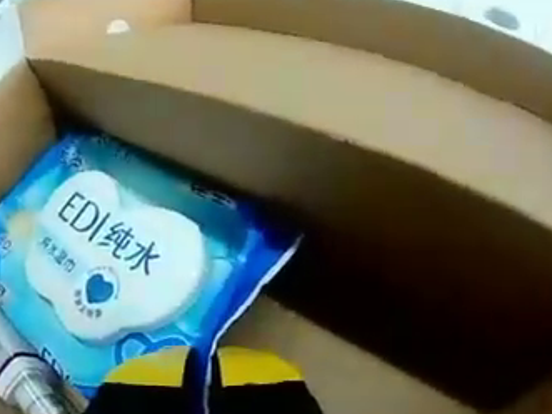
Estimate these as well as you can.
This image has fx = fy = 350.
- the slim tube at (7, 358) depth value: 11.9cm.
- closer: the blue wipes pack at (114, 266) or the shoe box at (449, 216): The shoe box.
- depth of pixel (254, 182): 12.4cm.
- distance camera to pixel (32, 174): 17.7cm.
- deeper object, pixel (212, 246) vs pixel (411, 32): Pixel (411, 32).
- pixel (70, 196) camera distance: 16.4cm.
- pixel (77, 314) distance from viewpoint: 12.9cm.
